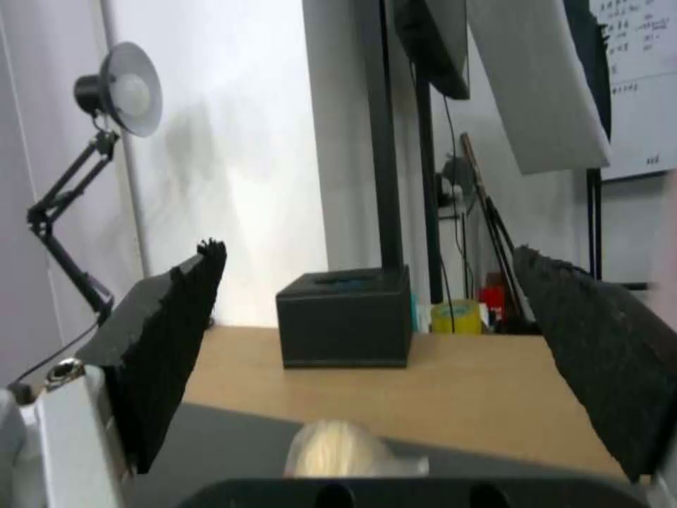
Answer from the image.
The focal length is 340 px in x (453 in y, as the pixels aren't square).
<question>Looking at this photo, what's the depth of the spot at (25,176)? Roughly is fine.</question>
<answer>39 in</answer>
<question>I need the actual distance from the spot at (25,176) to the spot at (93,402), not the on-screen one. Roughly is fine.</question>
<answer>50 in</answer>
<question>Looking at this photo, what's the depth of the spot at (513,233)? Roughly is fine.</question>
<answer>101 in</answer>
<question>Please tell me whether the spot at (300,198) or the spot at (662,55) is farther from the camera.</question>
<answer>the spot at (662,55)</answer>
